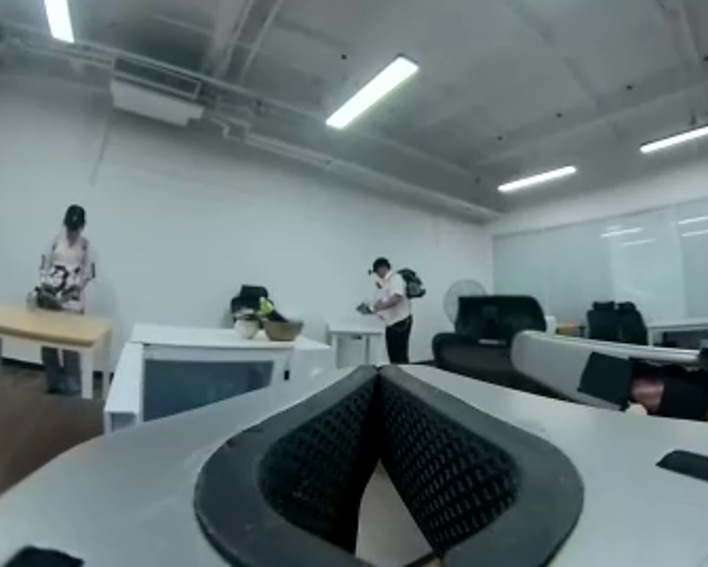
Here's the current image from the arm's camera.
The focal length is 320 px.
Operator: checking depth order, the spot at pixel (517,203) or the spot at pixel (312,93) nearer the camera?
Robot: The spot at pixel (312,93).
Operator: Using depth, how far is the spot at pixel (142,154) from the spot at pixel (249,350)? Answer in meters. Roughly is fine.
Robot: About 3.7 meters.
Operator: Tell me the distance from the viewpoint to the spot at pixel (249,350). Answer in meters. Roughly is fine.
Robot: About 0.8 meters.
Operator: What's the depth to the spot at pixel (87,188)? Answer in meters. Roughly is fine.
Robot: About 2.9 meters.
Operator: camera to the spot at pixel (142,154) distance pls
Answer in meters. Roughly is fine.
Robot: About 3.2 meters.
